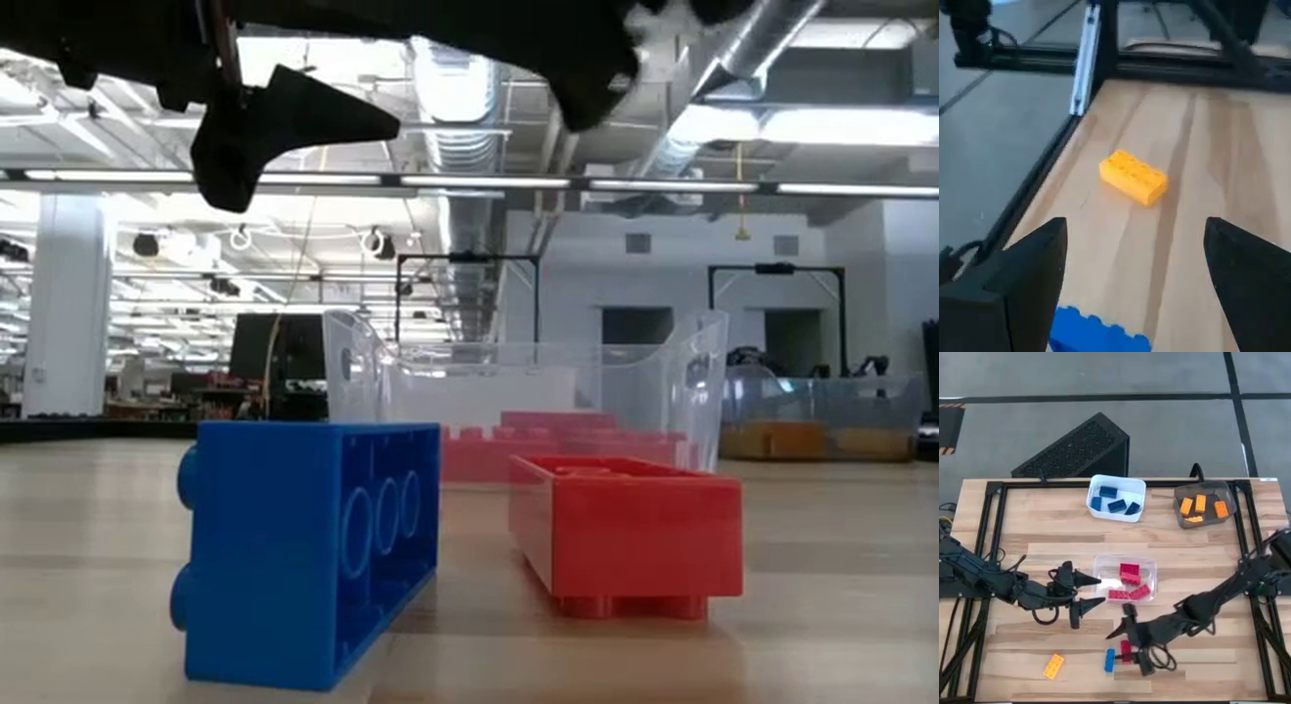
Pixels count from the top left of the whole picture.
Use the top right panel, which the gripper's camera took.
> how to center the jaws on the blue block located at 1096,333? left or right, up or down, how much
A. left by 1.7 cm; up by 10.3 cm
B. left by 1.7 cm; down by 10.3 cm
B.
